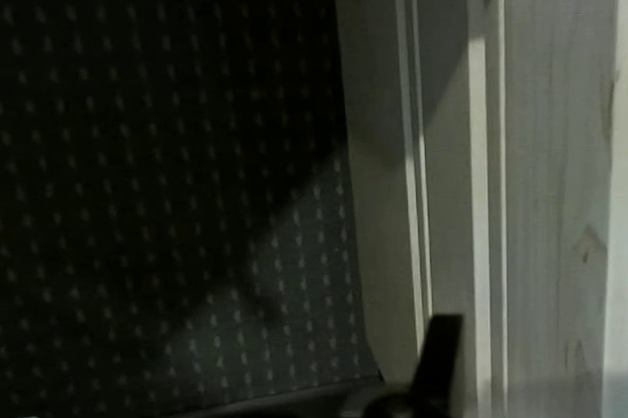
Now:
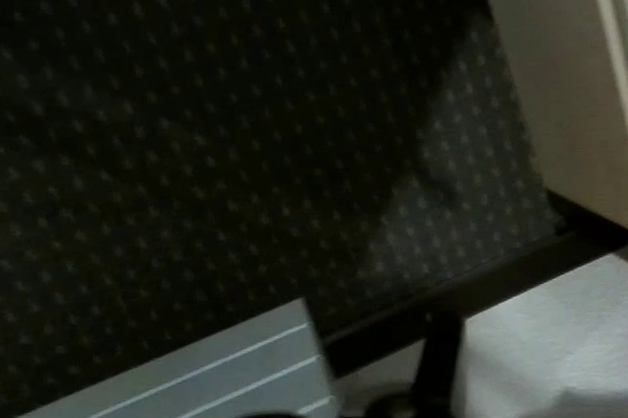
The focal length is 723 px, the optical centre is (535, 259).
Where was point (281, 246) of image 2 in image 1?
[59, 329]
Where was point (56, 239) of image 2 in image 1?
out of view
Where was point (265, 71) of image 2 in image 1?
[89, 146]
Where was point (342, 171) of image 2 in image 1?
[153, 266]
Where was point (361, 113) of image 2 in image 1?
[190, 212]
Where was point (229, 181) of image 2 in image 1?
[14, 250]
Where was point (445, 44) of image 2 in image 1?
[304, 165]
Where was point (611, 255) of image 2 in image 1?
hidden
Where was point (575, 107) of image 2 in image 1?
[399, 287]
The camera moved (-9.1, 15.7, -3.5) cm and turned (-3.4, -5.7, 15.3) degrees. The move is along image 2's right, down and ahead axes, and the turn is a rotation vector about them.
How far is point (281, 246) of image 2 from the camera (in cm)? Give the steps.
Same point in image 1: (59, 329)
Lens distortion: small
With the camera's turn undone = (59, 329) rotated by (3.4, 5.7, -15.3) degrees = (186, 390)
Shift in y = 390 − 246 = 144 px
Pixels from centre = 390 − 259 = 131 px
Depth = (focal length × move down − pixels from centre × move ahead) ÷ shift = (723 × 15.7 − 131 × (-3.5)) ÷ 144 = (11351.1 − (-458.5)) ÷ 144 = 11809.6 ÷ 144 = 82.0 cm
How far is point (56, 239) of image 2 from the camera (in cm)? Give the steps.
Same point in image 1: out of view, so can't triangulate
Depth ≈ 74.2 cm
